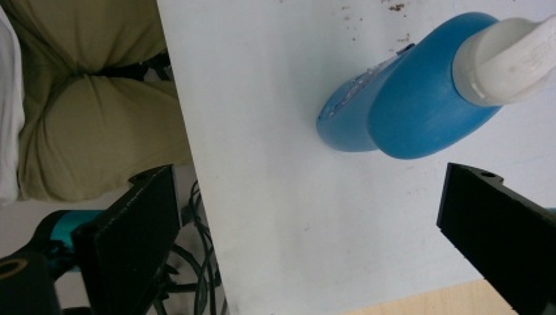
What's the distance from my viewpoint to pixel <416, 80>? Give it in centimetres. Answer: 12.8 centimetres.
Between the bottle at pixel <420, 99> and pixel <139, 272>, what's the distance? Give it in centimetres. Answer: 12.8 centimetres.
